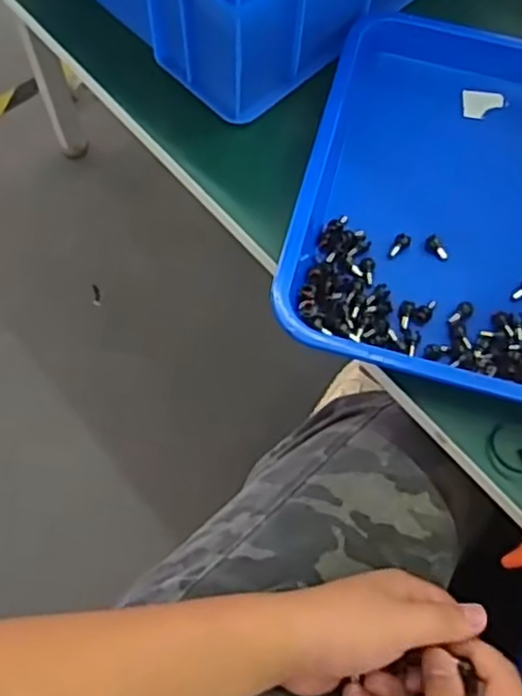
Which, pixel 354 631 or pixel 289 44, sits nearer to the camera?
pixel 354 631

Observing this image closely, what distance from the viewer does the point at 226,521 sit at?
588 millimetres

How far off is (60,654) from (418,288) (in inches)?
13.09

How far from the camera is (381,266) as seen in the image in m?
0.552

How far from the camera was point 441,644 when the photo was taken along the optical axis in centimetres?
49.3

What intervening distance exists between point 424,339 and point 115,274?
913 mm

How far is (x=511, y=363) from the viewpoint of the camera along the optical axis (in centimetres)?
51.6

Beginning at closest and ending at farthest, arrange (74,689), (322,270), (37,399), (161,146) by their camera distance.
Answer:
(74,689)
(322,270)
(161,146)
(37,399)

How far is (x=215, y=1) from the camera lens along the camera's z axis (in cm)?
49.4

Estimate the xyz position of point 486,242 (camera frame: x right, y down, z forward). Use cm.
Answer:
(18.1, -8.6, 57.3)

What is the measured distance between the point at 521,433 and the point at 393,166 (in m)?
0.239

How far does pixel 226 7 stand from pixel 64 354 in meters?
0.928

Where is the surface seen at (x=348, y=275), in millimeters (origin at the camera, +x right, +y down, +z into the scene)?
(66, -56, 544)

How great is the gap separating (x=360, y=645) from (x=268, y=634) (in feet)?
0.188

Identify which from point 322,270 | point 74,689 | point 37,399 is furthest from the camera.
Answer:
point 37,399

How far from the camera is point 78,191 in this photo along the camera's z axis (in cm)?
142.9

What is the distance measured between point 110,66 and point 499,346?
16.18 inches

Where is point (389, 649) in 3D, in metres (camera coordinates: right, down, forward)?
(0.080, 0.182, 0.479)

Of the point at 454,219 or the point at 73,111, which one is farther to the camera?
the point at 73,111

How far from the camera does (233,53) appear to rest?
20.68 inches

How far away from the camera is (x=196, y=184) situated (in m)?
0.588

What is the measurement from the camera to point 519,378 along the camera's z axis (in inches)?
20.04
